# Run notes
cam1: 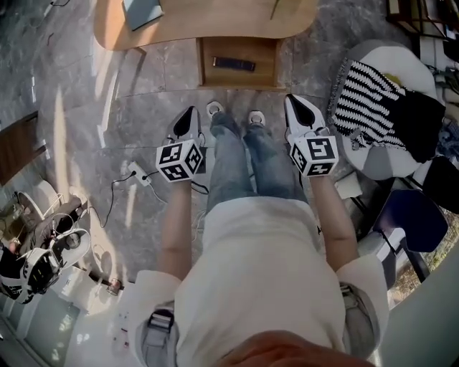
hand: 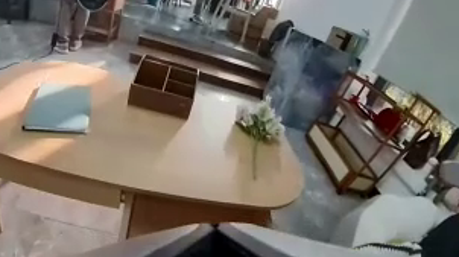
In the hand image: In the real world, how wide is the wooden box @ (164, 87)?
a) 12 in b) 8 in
b
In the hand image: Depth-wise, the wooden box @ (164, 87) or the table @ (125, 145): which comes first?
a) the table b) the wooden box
a
